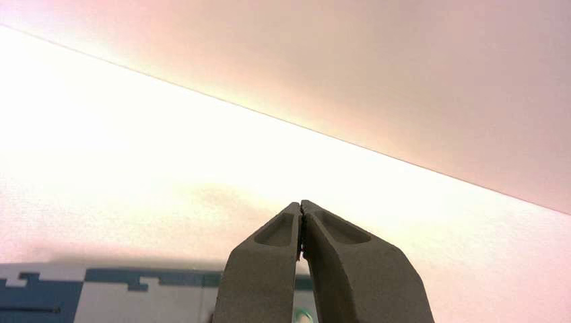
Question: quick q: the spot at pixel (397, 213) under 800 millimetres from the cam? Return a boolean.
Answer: true

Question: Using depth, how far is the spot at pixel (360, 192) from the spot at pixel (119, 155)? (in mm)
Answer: 311 millimetres

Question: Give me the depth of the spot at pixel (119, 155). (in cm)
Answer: 36.5 centimetres

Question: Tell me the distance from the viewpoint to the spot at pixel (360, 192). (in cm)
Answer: 36.0 centimetres

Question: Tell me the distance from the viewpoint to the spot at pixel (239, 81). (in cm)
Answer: 33.8 centimetres

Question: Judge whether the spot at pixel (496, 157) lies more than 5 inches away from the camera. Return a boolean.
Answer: true

